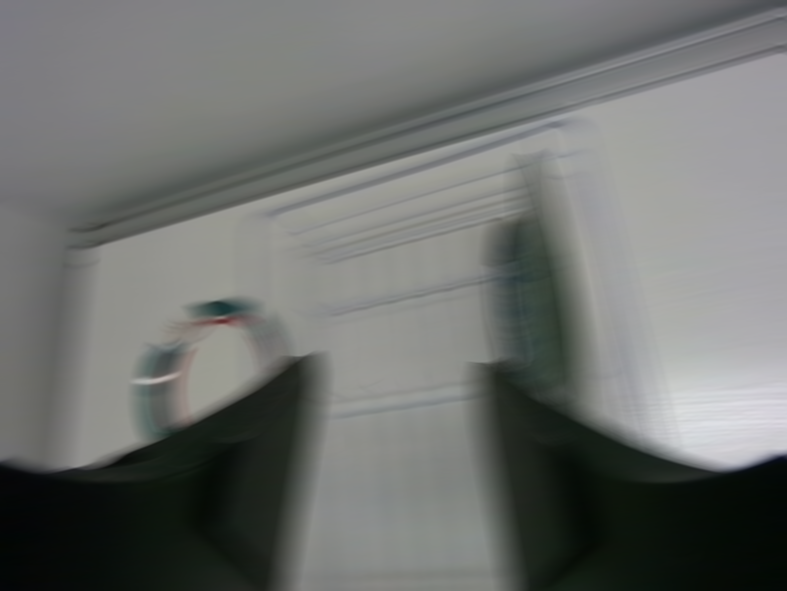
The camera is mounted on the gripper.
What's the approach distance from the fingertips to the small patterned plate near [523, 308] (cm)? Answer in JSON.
{"result_cm": 16.0}
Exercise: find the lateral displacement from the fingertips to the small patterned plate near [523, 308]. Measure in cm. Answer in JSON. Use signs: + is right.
{"right_cm": 9.8}
